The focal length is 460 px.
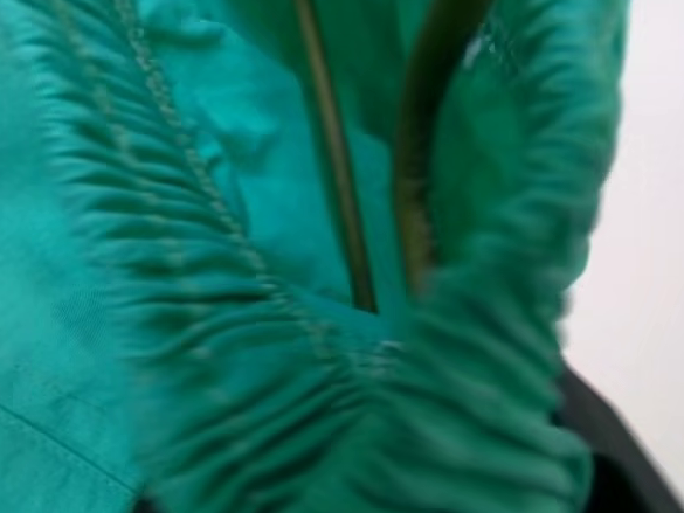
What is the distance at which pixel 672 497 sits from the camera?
7.0 cm

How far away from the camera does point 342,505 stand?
78mm

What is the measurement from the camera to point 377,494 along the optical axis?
0.081m

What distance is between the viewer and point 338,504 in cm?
7.8
